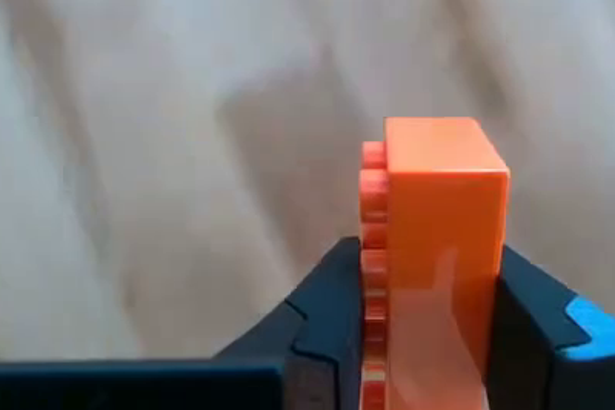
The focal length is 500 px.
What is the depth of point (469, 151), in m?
0.086
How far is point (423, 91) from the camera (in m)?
0.163
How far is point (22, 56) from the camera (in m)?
0.152
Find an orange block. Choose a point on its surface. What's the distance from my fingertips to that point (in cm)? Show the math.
Where the fingertips would meet: pixel (415, 258), depth: about 10.9 cm
Orange block: pixel (435, 188), depth: about 7.8 cm
Forward = object depth - fingertip depth = 7.8 - 10.9 = -3.1 cm
Right of the fingertips: about 0.0 cm
Down from the fingertips: about -1.6 cm
Straight-line distance = sqrt(forward^2 + right^2 + down^2) = sqrt((-3.1)^2 + 0.0^2 + (-1.6)^2) = 3.5 cm
